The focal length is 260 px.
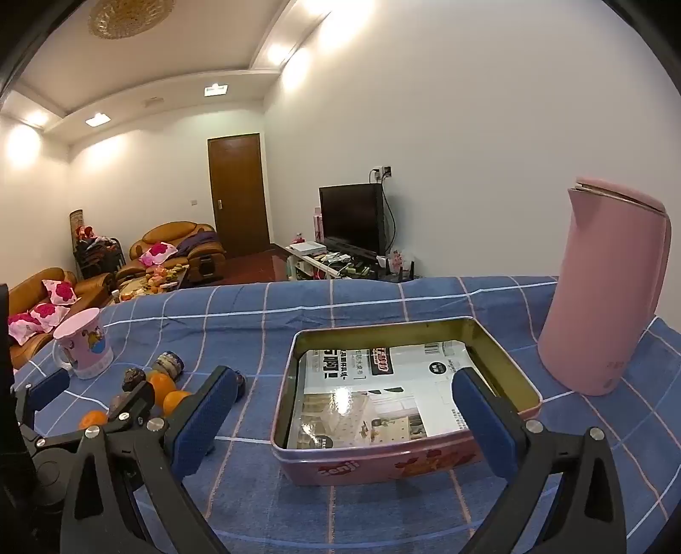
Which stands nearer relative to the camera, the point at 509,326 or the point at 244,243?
the point at 509,326

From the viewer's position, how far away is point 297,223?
3175 millimetres

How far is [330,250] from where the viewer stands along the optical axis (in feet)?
6.862

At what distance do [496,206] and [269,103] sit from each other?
3.911 metres

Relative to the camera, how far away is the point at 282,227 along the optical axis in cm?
375.3

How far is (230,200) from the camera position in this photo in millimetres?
3816

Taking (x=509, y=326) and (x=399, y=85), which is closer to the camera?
(x=509, y=326)

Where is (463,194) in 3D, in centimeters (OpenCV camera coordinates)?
(58.7, -47.9, 111.6)

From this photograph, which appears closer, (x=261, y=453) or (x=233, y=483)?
(x=233, y=483)

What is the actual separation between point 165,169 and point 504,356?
180.27 inches

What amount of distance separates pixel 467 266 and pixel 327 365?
115.1cm

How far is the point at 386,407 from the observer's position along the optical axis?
0.733 feet

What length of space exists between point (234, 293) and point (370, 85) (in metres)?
1.834

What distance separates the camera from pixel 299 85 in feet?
7.499

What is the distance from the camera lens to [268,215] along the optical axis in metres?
4.235

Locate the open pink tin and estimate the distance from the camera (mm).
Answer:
(383,465), 143 mm

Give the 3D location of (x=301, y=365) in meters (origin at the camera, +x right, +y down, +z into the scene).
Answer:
(-0.045, 0.078, 0.275)

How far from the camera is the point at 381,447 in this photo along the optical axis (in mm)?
138

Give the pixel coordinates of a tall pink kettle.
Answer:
(605, 290)
